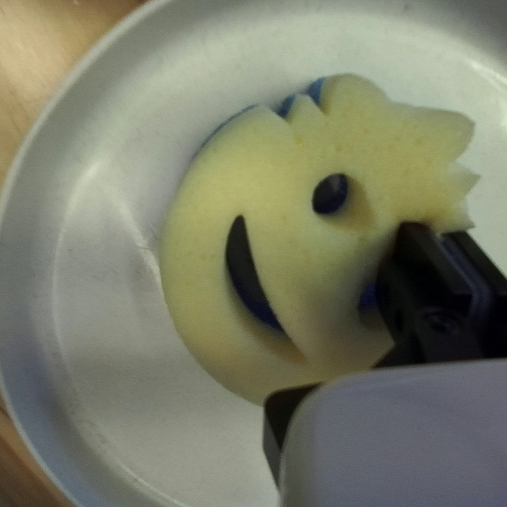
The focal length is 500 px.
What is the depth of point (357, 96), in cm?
14.4
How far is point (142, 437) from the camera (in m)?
0.218
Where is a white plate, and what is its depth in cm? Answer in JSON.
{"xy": [142, 435], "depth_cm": 21.8}
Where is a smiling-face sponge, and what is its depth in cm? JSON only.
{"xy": [367, 138], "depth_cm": 14.5}
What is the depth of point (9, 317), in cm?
17.9
